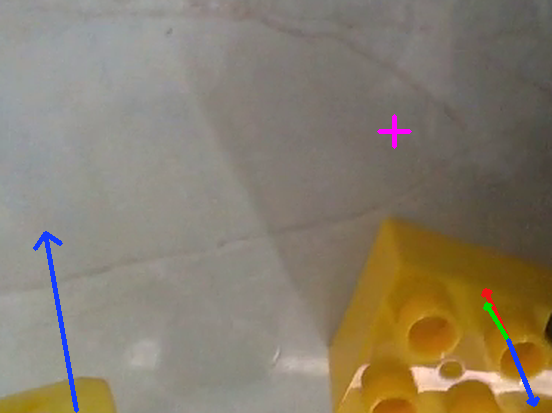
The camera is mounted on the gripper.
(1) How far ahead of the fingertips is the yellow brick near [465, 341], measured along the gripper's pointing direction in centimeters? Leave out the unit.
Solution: 0.8
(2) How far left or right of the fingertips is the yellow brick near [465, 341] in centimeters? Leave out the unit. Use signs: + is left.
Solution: -1.7
